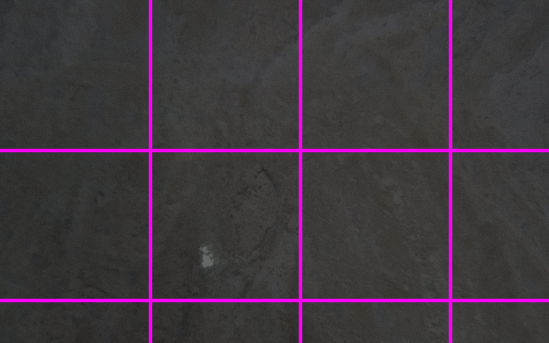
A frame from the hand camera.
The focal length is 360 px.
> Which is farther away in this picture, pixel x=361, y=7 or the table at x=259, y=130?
pixel x=361, y=7
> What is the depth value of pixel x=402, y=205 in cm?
12.7
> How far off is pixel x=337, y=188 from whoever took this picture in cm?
12.1
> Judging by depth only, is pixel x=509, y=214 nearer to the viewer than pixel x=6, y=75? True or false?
False
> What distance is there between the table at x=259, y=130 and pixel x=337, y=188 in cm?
3.2
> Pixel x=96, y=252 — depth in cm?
9.7
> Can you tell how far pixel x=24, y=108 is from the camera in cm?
10.0
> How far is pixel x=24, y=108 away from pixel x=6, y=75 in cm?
0.9
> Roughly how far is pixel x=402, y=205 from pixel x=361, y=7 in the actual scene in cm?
6.8
